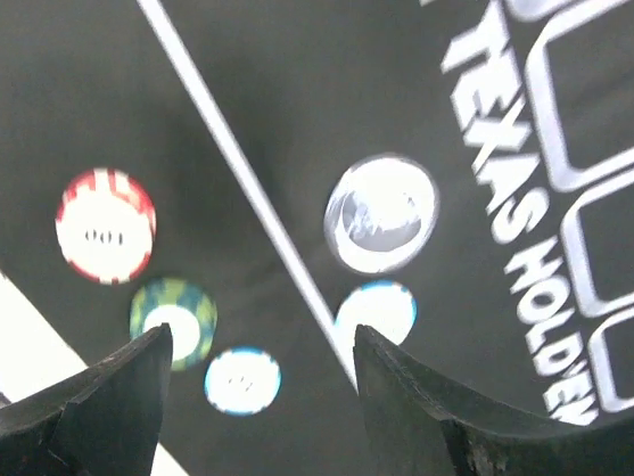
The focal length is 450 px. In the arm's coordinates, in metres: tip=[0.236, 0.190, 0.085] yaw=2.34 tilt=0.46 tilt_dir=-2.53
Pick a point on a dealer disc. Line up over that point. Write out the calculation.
Dealer disc: pixel (107, 216)
Where the gripper would land: (256, 260)
Error right in the image ≈ -0.063 m
Error up in the image ≈ 0.026 m
Image right, in the arm's axes = (cos(yaw), sin(yaw)) = (cos(2.34), sin(2.34)) = (-0.696, 0.718)
Image up, in the arm's axes = (-sin(yaw), cos(yaw)) = (-0.718, -0.696)
Move = error right × image right + error up × image up = -0.063 × (-0.696, 0.718) + 0.026 × (-0.718, -0.696) = (0.025, -0.063) m
New position = tip + move = (0.236, 0.190) + (0.025, -0.063) = (0.261, 0.127) m
Distance to move = √(0.025² + (-0.063)²) = 0.068 m
Lined up already (within 0.02 m)? 0.068 ≥ 0.02, so no
